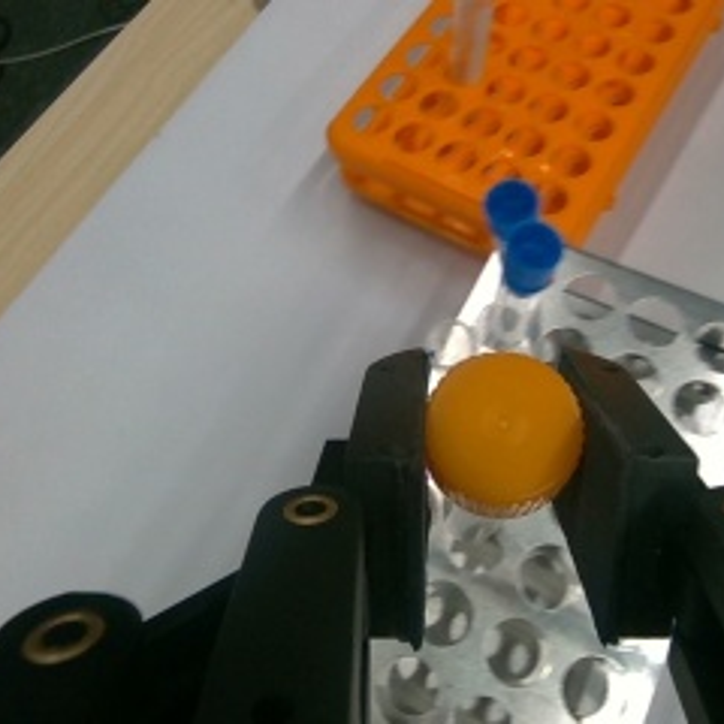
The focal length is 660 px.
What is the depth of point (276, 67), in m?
0.38
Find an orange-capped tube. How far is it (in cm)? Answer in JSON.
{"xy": [505, 432], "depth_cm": 8.3}
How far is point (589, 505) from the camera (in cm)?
8.5
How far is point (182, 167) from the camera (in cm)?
35.6
